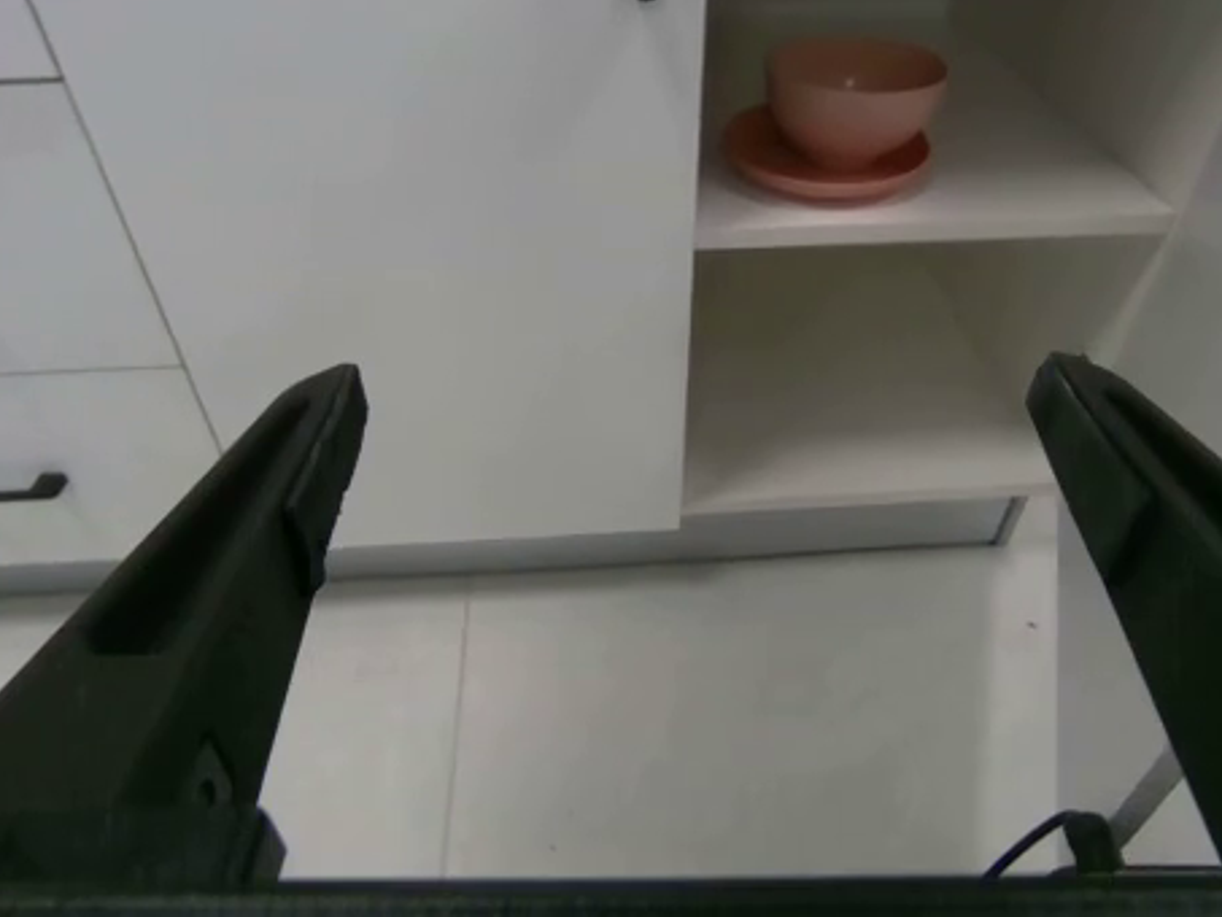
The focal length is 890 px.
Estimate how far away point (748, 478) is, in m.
0.85
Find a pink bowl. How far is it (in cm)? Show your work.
Location: (875, 106)
Opposite edges: (770, 105), (937, 105)
Size in pixels = 937 - 770 = 167 px
Actual size: about 12.4 cm
Distance = focal length * actual size / size in pixels = 890 * 12.4 / 167 = 66.1 cm
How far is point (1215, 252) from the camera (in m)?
0.63
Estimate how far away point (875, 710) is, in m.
0.80
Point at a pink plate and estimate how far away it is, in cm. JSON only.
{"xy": [762, 152], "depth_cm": 70.1}
